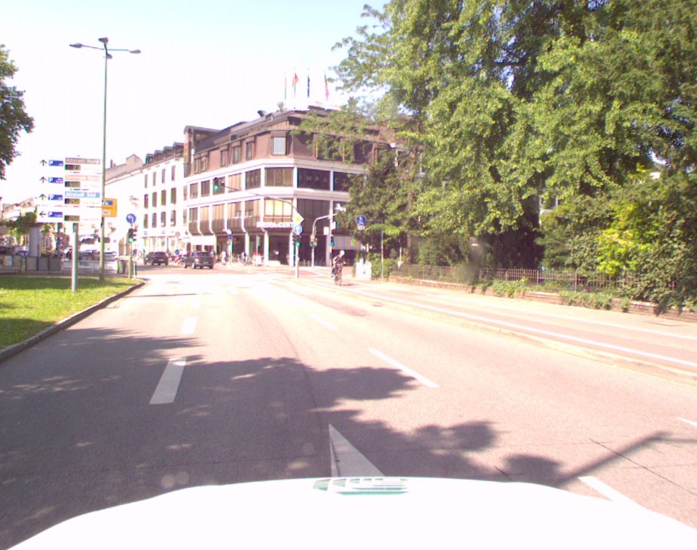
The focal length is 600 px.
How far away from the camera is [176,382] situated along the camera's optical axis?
293 inches

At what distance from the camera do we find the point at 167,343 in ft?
35.1

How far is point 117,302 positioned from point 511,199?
13701 millimetres

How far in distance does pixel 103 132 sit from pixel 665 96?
90.6 ft

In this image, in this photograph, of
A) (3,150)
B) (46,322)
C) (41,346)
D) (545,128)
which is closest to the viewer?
(41,346)

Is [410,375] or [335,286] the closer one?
[410,375]

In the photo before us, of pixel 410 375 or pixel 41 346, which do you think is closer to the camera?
pixel 410 375

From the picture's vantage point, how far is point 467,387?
7.03 m

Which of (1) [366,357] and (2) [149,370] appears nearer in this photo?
(2) [149,370]

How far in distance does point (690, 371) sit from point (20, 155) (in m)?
50.5

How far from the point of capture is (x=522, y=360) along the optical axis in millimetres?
9165

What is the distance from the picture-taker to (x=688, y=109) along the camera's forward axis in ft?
34.5

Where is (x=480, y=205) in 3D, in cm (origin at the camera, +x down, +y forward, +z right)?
(-262, 2250, 502)

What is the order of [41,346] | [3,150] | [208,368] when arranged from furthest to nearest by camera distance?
[3,150], [41,346], [208,368]

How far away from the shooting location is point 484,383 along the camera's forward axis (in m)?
7.30

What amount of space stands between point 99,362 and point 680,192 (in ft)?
43.5

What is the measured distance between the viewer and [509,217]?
65.8ft

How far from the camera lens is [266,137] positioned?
214ft

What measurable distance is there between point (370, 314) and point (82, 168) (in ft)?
40.1

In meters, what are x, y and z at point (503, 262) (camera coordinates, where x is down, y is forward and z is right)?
(-0.48, 22.11, 5.76)

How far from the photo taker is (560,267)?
758 inches

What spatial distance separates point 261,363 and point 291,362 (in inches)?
17.8

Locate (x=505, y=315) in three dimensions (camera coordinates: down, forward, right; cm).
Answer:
(98, 1490, 391)
